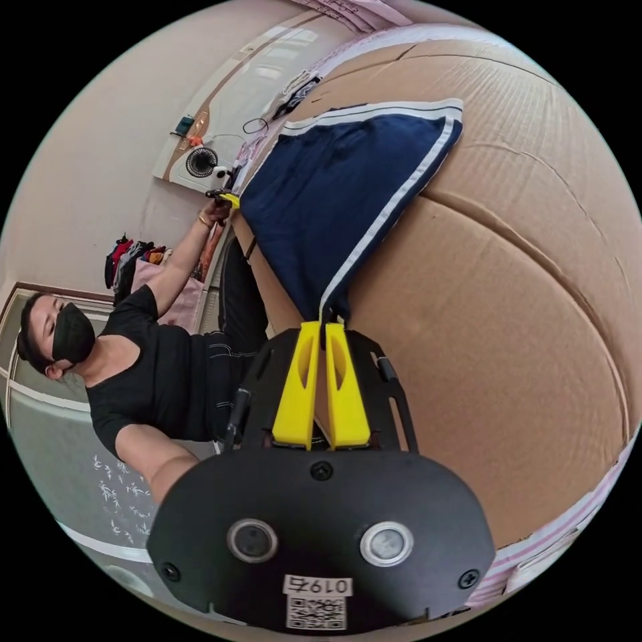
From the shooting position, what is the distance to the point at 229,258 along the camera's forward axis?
68.4 cm

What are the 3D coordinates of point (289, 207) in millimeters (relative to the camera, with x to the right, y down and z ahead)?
(-60, -210, 297)

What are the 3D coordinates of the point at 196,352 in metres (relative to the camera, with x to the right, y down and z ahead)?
(-0.390, 0.087, 0.504)

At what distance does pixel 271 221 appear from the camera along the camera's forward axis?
0.324m

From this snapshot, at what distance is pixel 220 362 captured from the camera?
0.522m

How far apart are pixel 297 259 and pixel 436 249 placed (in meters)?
0.183

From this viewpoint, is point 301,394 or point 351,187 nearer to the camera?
point 301,394

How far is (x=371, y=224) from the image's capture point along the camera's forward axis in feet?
0.579

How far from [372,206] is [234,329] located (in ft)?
2.063

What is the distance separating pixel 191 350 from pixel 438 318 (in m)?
0.626

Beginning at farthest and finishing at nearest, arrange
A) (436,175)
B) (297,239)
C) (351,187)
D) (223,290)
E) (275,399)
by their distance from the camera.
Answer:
1. (223,290)
2. (297,239)
3. (351,187)
4. (436,175)
5. (275,399)

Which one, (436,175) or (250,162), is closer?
(436,175)

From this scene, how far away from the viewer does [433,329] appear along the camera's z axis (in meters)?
0.140

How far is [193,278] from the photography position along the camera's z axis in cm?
127.3

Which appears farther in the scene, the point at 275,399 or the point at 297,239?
the point at 297,239

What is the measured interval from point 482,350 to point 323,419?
0.584 feet

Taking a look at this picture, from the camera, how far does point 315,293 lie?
0.736 ft

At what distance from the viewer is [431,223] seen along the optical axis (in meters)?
0.145

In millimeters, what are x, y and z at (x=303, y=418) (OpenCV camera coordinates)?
(-7, 35, 65)

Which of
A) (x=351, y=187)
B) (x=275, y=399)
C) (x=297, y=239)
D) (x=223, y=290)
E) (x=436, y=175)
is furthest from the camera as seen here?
(x=223, y=290)

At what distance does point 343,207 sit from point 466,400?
24.0cm

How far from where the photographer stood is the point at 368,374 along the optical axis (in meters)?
0.083

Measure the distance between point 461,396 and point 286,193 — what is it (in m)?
0.411
